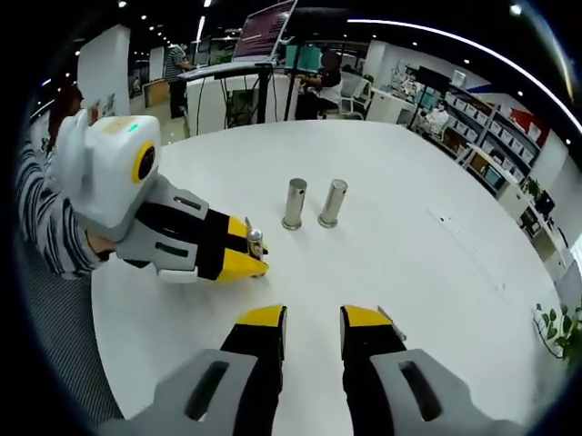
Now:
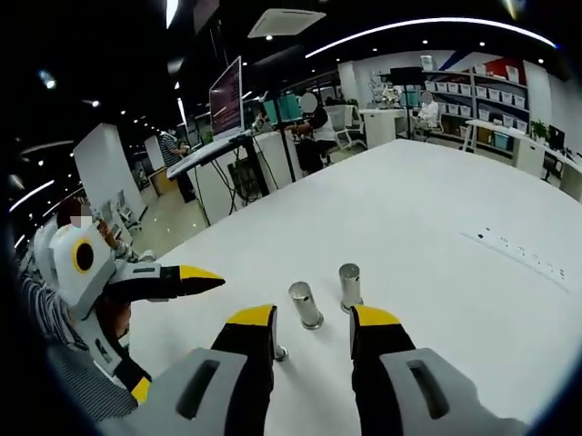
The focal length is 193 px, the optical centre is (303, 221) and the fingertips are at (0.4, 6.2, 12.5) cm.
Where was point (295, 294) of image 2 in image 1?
[293, 187]
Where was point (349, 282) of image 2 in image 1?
[337, 192]
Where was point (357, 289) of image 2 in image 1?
[339, 205]
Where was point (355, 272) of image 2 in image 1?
[343, 186]
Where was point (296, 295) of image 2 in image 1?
[294, 188]
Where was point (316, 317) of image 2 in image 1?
[296, 220]
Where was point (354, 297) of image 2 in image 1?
[333, 213]
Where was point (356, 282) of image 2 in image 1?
[342, 194]
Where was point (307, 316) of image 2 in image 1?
[290, 216]
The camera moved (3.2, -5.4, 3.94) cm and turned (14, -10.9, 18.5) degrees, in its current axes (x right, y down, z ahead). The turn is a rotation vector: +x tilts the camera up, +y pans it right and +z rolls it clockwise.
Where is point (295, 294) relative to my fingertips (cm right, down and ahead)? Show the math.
In image 1: (293, 187)
Lens distortion: too large to triangulate
Depth by eye ≈ 16.0 cm
Right of the camera ≈ -0.7 cm
Down from the camera ≈ 6.4 cm
From the fingertips = (right, down, depth) - fingertips = (-0.7, 6.4, 16.0) - (0.4, 6.2, 12.5) = (-1.1, 0.2, 3.5) cm
Would closing now pinch that exact spot? no
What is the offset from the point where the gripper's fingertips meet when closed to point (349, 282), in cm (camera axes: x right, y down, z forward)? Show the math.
In image 1: (337, 192)
Lens distortion: too large to triangulate
Depth by eye ≈ 16.7 cm
Right of the camera ≈ 4.2 cm
Down from the camera ≈ 5.5 cm
From the fingertips = (right, down, depth) - fingertips = (4.2, 5.5, 16.7) - (0.4, 6.2, 12.5) = (3.8, -0.7, 4.2) cm
Would closing now pinch that exact spot? no
